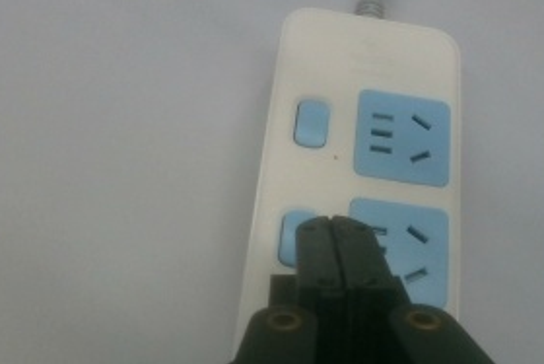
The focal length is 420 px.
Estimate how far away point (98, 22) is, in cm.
18.5
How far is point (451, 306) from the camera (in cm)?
13.7
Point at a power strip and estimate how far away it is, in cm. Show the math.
Position in the image: (360, 152)
Endpoints: (261, 177), (459, 177)
Span in the image = 459 - 261 = 198 px
Actual span ≈ 7.1 cm
Depth = focal length * actual span / span in the image = 420 * 7.1 / 198 = 15.1 cm
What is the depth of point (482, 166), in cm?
18.7
